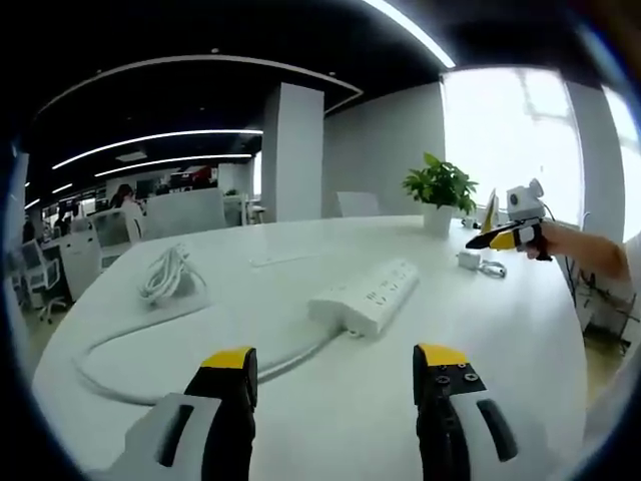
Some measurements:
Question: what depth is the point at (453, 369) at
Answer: 72mm.

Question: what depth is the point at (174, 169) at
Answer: 4236mm.

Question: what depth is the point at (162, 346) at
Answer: 164mm.

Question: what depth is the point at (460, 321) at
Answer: 231mm.

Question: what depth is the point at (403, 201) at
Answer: 2680mm.

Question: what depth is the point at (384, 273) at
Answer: 314mm.

